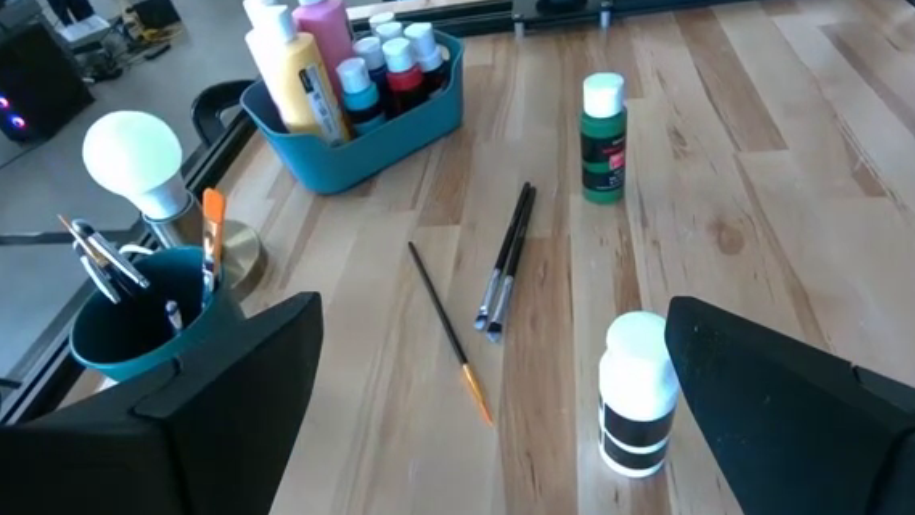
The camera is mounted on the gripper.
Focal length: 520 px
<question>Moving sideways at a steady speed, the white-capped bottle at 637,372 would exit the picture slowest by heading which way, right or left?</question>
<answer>left</answer>
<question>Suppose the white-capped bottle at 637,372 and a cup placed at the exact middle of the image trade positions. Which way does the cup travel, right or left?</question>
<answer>right</answer>
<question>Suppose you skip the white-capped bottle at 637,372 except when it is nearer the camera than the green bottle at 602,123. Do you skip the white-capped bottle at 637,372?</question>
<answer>no</answer>
